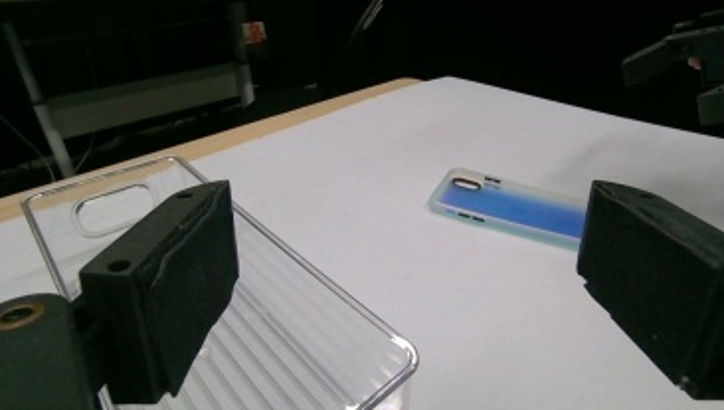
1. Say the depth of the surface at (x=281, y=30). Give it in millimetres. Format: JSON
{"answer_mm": 2293}
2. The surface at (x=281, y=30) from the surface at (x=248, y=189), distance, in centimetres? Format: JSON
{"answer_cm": 209}
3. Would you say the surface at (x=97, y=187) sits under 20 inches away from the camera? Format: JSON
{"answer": true}
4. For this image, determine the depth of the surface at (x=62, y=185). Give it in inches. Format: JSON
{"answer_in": 11}
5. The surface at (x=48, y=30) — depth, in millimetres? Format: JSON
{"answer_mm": 1581}
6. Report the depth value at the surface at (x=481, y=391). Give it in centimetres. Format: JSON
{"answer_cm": 24}
